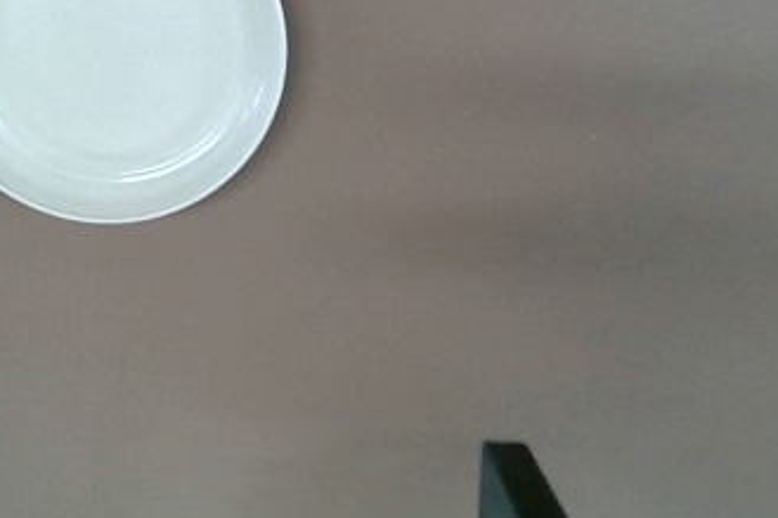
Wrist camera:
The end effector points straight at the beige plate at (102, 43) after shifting 0.09 m left and 0.07 m up.
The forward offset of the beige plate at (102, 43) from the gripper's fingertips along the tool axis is 0.36 m.
